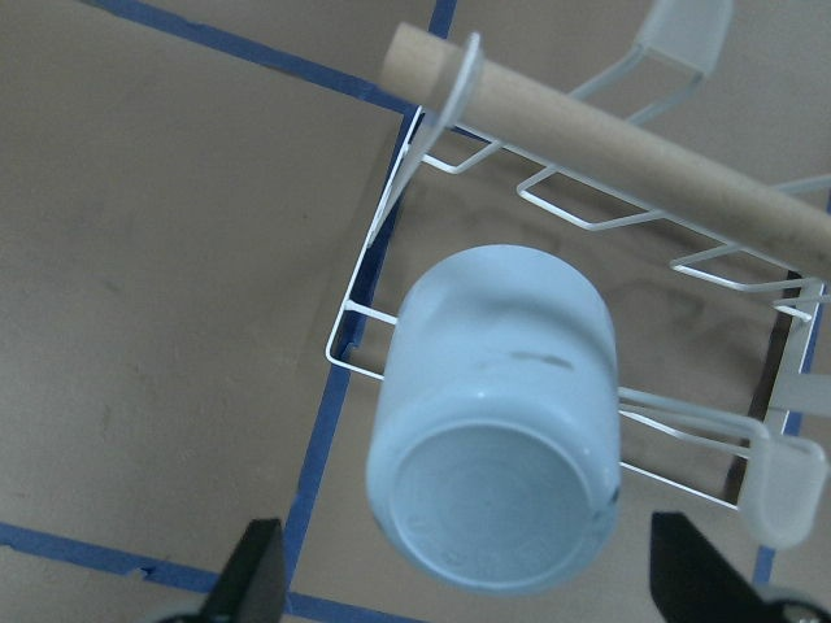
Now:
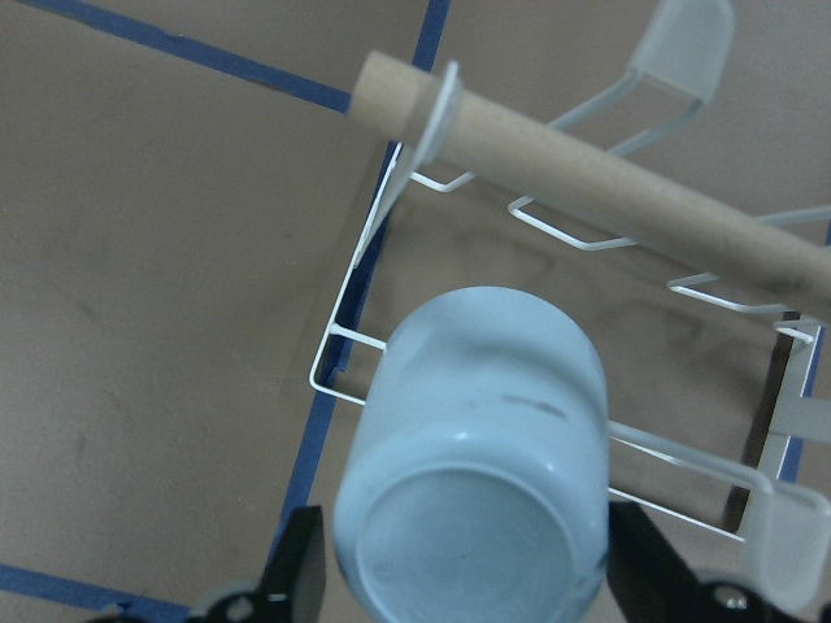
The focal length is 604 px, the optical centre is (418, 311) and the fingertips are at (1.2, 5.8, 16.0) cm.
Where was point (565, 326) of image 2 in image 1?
[578, 282]
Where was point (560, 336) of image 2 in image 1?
[573, 291]
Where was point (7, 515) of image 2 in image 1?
[35, 483]
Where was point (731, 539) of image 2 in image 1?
[730, 509]
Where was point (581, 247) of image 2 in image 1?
[586, 227]
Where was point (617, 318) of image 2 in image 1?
[621, 297]
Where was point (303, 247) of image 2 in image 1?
[318, 227]
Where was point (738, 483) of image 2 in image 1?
[738, 450]
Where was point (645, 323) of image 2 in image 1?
[649, 302]
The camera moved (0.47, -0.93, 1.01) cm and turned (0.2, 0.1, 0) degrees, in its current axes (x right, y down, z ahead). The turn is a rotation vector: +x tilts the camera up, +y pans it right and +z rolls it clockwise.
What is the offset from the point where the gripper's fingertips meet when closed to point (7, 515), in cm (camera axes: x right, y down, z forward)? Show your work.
Same point in image 1: (35, 483)
Lens distortion: small
Without the rotation = (35, 483) rotated by (-0.2, -0.1, 0) degrees = (33, 485)
Parallax in y = 485 - 515 = -30 px
Pixels from centre = 485 - 311 = 174 px
Depth = (focal length · move down - pixels from centre · move ahead) / parallax = (604 · (-0.93) - 174 · 1.01) / (-30) = (-561.72 - 175.74) / (-30) = -737.46 / (-30) = 24.6 cm
Right of the camera ≈ -16.9 cm
Down from the camera ≈ 8.4 cm
From the fingertips = (right, down, depth) - fingertips = (-16.9, 8.4, 24.6) - (1.2, 5.8, 16.0) = (-18.1, 2.6, 8.6) cm
Is that point where the fingertips would close? no
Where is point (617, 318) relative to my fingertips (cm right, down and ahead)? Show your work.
Same point in image 1: (621, 297)
Lens distortion: small
Without the rotation = (621, 297) rotated by (-0.2, -0.1, 0) degrees = (620, 299)
Parallax in y = 299 - 318 = -19 px
Pixels from centre = 299 - 311 = -12 px
Depth = (focal length · move down - pixels from centre · move ahead) / parallax = (604 · (-0.93) - (-12) · 1.01) / (-19) = (-561.72 - (-12.12)) / (-19) = -549.6 / (-19) = 28.9 cm
Right of the camera = (x - centre x) · depth / focal length = (617 - 418) · 28.9 / 604 = 9.5 cm
Down from the camera = (y - centre y) · depth / focal length = (318 - 311) · 28.9 / 604 = 0.3 cm
From the fingertips = (right, down, depth) - fingertips = (9.5, 0.3, 28.9) - (1.2, 5.8, 16.0) = (8.3, -5.5, 12.9) cm
Is that point where the fingertips would close? no
